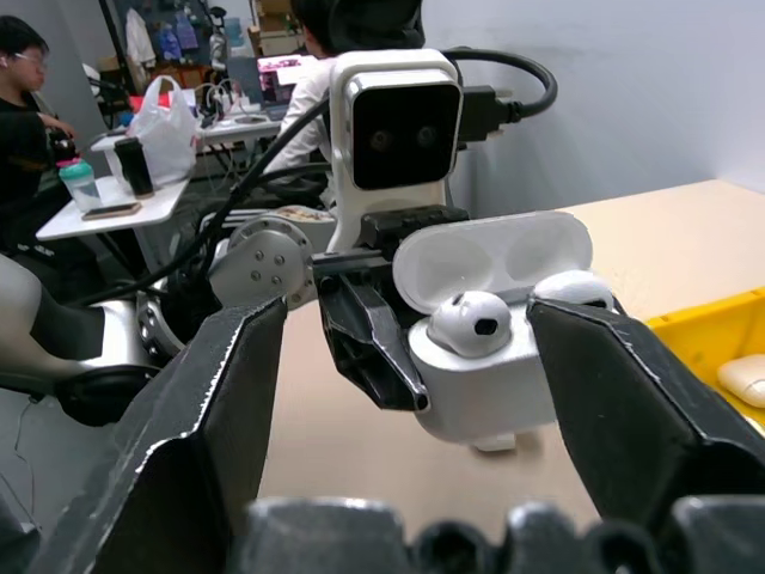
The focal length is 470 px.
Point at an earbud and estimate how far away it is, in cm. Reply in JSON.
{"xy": [469, 325], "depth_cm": 11.6}
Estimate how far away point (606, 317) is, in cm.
7.9
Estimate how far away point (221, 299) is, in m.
0.273
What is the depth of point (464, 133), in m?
0.200
